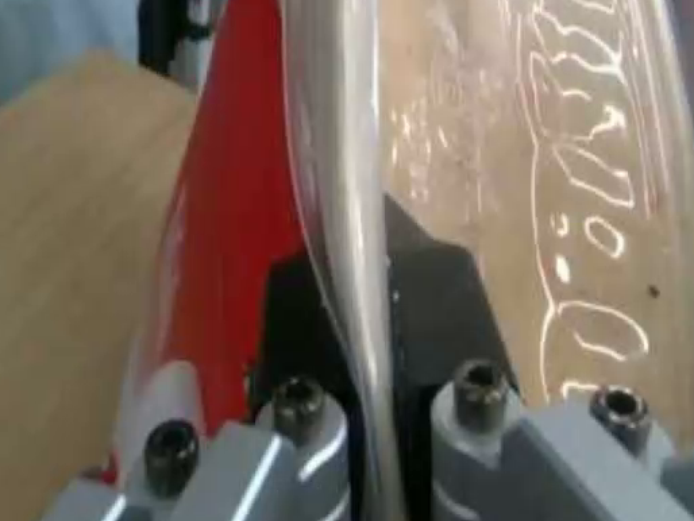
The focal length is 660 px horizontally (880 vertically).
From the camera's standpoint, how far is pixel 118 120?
0.577 metres

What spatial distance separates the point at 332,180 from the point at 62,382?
331 millimetres

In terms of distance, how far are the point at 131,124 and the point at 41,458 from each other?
28.0cm

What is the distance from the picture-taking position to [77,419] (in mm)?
378

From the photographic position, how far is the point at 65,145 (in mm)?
538

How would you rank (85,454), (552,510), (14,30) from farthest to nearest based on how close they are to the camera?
(14,30) → (85,454) → (552,510)

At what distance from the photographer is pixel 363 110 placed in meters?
0.115

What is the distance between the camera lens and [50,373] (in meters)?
0.394

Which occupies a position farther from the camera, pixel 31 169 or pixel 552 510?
pixel 31 169

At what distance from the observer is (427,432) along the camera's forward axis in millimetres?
106

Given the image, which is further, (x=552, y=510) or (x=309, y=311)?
(x=309, y=311)

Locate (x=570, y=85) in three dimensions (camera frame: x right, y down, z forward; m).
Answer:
(0.063, -0.037, 0.188)

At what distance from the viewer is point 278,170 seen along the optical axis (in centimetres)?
12.9

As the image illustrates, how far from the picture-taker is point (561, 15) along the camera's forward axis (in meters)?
0.187

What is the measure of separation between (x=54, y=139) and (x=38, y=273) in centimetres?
13.4

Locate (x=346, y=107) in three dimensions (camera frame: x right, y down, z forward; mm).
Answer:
(0, -20, 114)

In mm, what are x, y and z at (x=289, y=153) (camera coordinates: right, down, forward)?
(-11, -15, 123)

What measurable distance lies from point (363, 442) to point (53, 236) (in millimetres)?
420

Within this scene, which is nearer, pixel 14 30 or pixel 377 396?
pixel 377 396

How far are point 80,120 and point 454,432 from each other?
543 mm

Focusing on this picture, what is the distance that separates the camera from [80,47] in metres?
0.807

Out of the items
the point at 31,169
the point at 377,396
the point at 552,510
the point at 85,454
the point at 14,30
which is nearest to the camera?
the point at 552,510

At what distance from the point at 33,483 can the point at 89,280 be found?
0.421 ft
